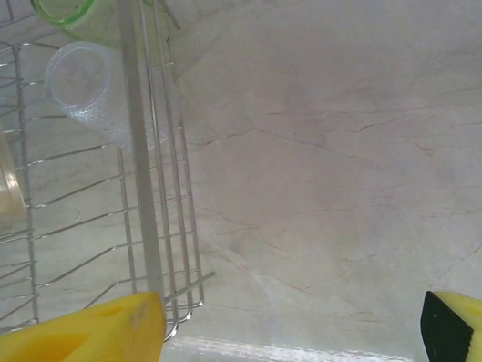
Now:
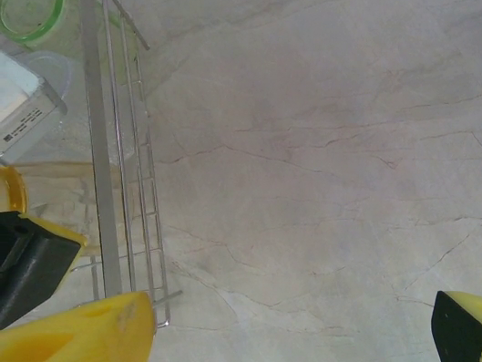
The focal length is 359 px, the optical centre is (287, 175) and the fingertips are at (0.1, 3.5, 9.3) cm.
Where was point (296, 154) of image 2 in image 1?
[330, 139]
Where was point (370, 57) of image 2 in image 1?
[409, 38]
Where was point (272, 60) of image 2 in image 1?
[306, 40]
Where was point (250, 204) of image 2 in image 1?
[282, 188]
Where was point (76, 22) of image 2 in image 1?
[113, 3]
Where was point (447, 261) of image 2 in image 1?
out of view
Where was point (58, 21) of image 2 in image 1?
[95, 3]
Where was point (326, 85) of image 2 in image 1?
[362, 67]
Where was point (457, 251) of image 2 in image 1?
out of view
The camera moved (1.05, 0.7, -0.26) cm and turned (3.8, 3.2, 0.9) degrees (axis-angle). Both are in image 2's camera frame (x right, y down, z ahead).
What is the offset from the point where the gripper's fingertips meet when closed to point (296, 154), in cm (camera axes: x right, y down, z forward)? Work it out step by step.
Same point in image 1: (330, 139)
Lens distortion: small
Without the rotation = (330, 139) rotated by (-3.8, -3.2, -0.9) degrees = (309, 163)
Parallax in x = 309 − 296 = 13 px
Pixels from centre = 309 − 287 = 22 px
Depth = (focal length × move right − pixels from centre × move ahead) / parallax = (359 × 1.05 − 22 × (-0.26)) / 13 = (376.95 − (-5.72)) / 13 = 382.67 / 13 = 29.4 cm
Right of the camera = (x − centre x) × depth / focal length = (296 − 287) × 29.4 / 359 = 0.7 cm
Down from the camera = (y − centre y) × depth / focal length = (154 − 175) × 29.4 / 359 = -1.7 cm
From the fingertips = (right, down, depth) − fingertips = (0.7, -1.7, 29.4) − (0.1, 3.5, 9.3) = (0.6, -5.2, 20.1) cm
If I closed now, would that point be between the fingertips? no
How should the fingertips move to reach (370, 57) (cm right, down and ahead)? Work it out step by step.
Same point in image 1: (409, 38)
Lens distortion: small
Without the rotation = (409, 38) rotated by (-3.8, -3.2, -0.9) degrees = (383, 65)
Parallax in x = 383 − 370 = 13 px
Pixels from centre = 383 − 287 = 96 px
Depth = (focal length × move right − pixels from centre × move ahead) / parallax = (359 × 1.05 − 96 × (-0.26)) / 13 = (376.95 − (-24.96)) / 13 = 401.91 / 13 = 30.9 cm
Right of the camera = (x − centre x) × depth / focal length = (370 − 287) × 30.9 / 359 = 7.1 cm
Down from the camera = (y − centre y) × depth / focal length = (57 − 175) × 30.9 / 359 = -10.2 cm
From the fingertips = (right, down, depth) − fingertips = (7.1, -10.2, 30.9) − (0.1, 3.5, 9.3) = (7.0, -13.7, 21.6) cm
If I closed now, would that point be between the fingertips? no
